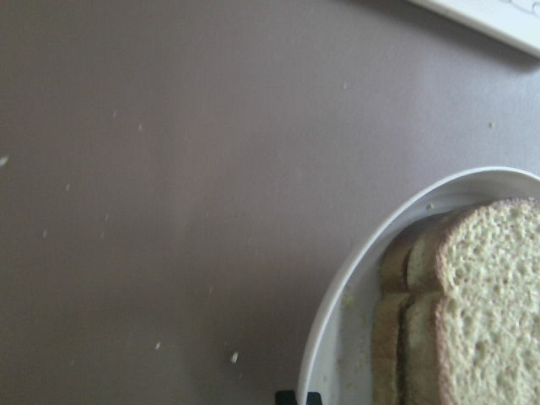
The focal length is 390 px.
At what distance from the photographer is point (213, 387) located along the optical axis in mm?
203

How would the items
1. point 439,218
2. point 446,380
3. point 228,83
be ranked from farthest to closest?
point 228,83, point 439,218, point 446,380

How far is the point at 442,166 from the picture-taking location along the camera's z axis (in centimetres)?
26.7

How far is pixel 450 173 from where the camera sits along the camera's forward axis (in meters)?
0.269

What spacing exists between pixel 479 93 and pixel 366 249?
18.8cm

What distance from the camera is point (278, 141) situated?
0.735 feet

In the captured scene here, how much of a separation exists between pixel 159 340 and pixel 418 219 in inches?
5.45

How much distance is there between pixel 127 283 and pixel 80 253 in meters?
0.026

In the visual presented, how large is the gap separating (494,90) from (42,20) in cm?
29.1

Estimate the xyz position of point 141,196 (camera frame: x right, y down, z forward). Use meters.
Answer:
(-0.064, -0.004, 0.196)

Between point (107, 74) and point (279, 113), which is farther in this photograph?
point (279, 113)

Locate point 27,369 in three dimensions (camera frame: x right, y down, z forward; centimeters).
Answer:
(-10.9, 7.4, 17.4)

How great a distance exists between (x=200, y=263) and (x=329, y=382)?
0.085 meters

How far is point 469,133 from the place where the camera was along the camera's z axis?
0.277 meters

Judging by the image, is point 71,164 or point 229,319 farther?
point 229,319

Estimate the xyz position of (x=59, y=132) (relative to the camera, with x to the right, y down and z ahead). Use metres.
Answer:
(-0.099, -0.034, 0.184)

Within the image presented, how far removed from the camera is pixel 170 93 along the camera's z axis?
20.4 cm

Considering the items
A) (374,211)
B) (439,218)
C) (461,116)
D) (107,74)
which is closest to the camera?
(439,218)

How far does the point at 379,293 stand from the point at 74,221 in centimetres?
14.4

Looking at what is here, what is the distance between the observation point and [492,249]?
0.160m

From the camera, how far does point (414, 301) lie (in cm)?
16.0

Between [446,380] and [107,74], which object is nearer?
[446,380]

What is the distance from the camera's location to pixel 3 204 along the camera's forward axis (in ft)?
0.572
